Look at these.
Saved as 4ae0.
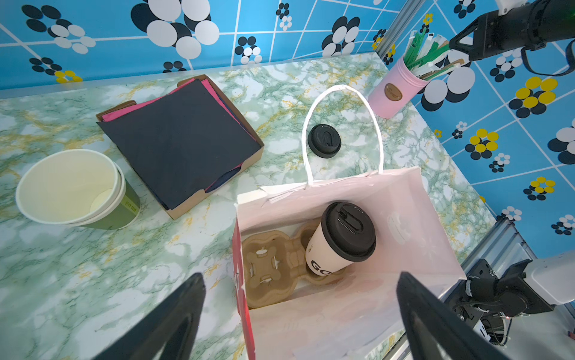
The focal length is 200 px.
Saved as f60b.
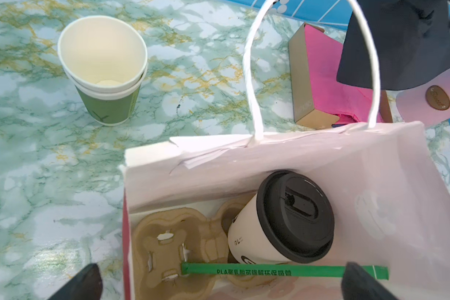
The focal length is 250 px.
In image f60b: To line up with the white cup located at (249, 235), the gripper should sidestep right.
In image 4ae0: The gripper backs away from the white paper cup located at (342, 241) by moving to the left.
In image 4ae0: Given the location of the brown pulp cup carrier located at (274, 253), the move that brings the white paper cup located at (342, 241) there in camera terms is 9.7 centimeters to the left, 4.0 centimeters down and 6.7 centimeters forward.
